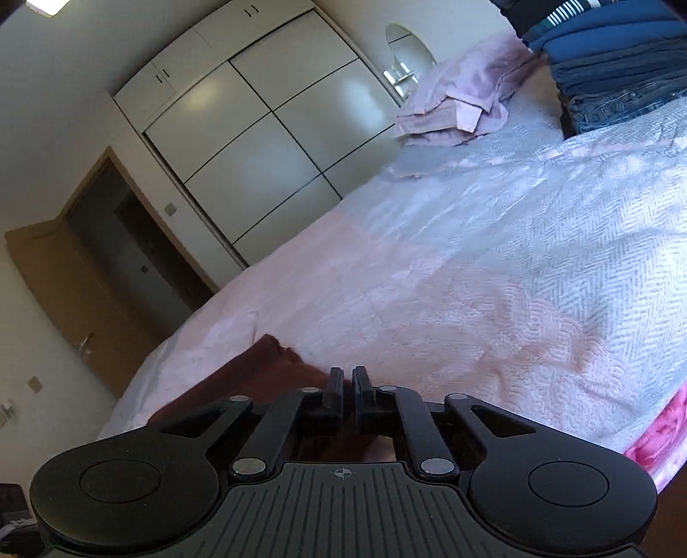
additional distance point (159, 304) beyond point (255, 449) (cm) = 308
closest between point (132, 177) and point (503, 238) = point (503, 238)
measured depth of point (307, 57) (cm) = 223
